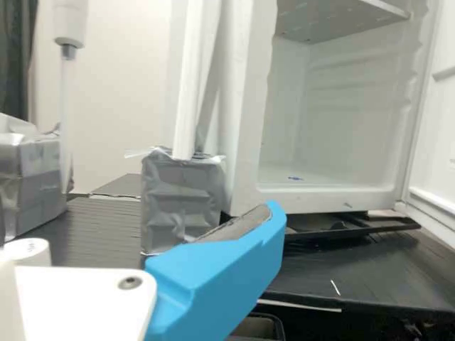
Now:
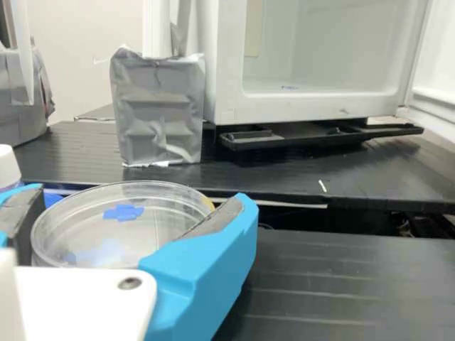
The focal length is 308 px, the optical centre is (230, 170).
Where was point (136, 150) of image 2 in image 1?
[156, 240]
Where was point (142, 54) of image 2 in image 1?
[172, 155]
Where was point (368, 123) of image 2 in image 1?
[369, 214]
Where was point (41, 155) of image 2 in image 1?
[62, 239]
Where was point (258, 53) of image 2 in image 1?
[264, 140]
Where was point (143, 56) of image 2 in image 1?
[173, 157]
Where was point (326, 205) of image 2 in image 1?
[340, 309]
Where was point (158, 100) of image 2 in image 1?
[181, 194]
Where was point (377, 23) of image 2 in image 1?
[372, 127]
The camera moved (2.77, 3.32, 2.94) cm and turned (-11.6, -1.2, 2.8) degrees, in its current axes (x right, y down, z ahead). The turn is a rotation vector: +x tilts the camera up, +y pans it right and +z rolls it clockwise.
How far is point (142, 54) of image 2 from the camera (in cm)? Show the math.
In image 1: (172, 155)
Lens distortion: small
Corrected for the turn = (172, 155) rotated by (11.6, 1.2, -2.8) degrees = (175, 94)
Disparity in y = 94 - 54 = 40 px
Pixels from centre = 94 - 170 = -76 px
Depth = (focal length · move down - pixels from centre · move ahead) / disparity = (308 · 3.32 - (-76) · 2.94) / 40 = (1022.56 - (-223.44)) / 40 = 1246 / 40 = 31.1 cm
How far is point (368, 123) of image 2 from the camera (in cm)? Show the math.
In image 1: (369, 214)
Lens distortion: small
Corrected for the turn = (369, 214) rotated by (11.6, 1.2, -2.8) degrees = (376, 144)
Disparity in y = 144 - 123 = 21 px
Pixels from centre = 144 - 170 = -26 px
Depth = (focal length · move down - pixels from centre · move ahead) / disparity = (308 · 3.32 - (-26) · 2.94) / 21 = (1022.56 - (-76.44)) / 21 = 1099 / 21 = 52.3 cm
